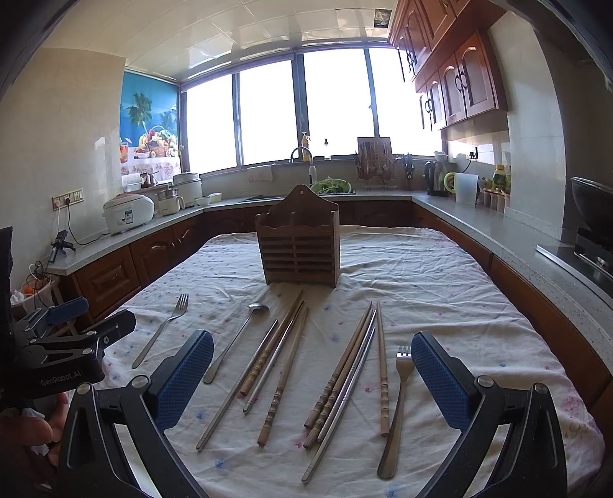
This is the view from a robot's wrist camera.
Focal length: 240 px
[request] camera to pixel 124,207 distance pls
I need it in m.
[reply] 1.038
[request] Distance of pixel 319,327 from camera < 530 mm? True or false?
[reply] True.
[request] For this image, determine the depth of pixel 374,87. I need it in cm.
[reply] 165.9
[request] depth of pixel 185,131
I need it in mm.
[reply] 2032
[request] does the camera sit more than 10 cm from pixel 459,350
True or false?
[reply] True.
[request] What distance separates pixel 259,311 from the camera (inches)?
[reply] 14.7
